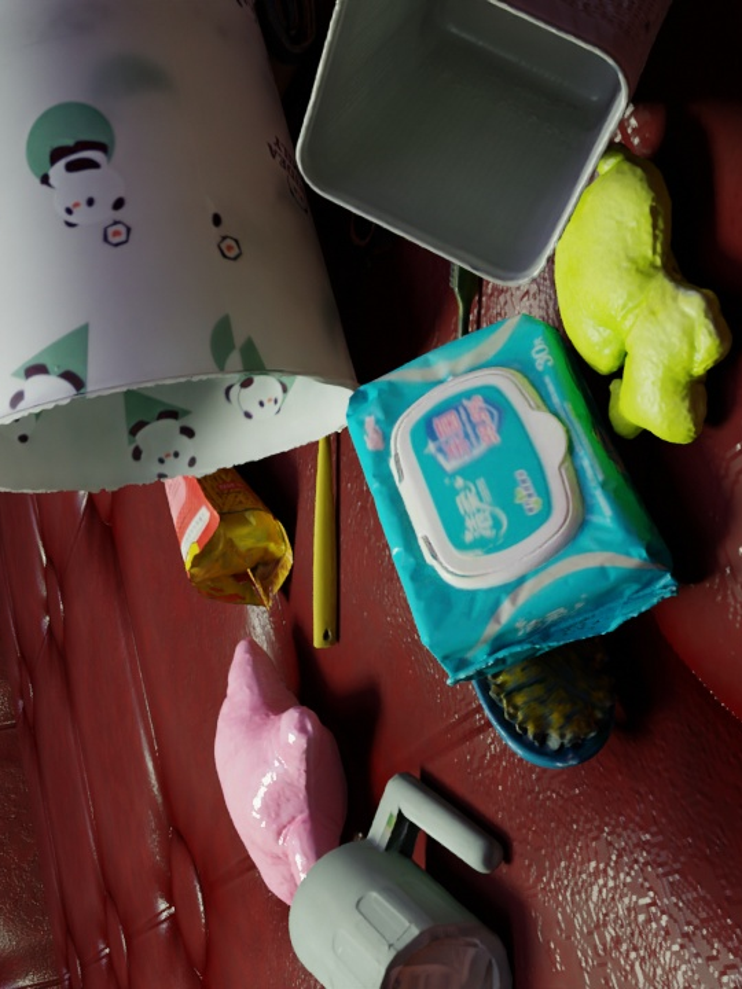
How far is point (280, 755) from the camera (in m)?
0.804
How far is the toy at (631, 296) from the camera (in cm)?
45.2
